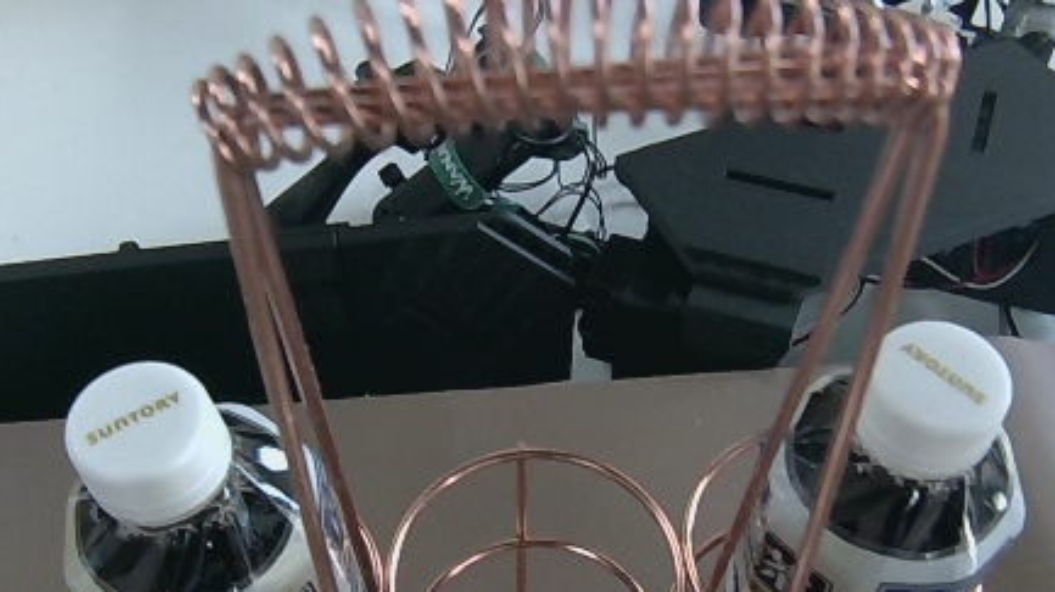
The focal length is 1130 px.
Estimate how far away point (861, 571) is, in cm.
26.1
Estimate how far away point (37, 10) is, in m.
0.805
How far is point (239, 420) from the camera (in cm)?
26.6
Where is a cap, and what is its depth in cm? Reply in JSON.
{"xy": [149, 442], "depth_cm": 22.7}
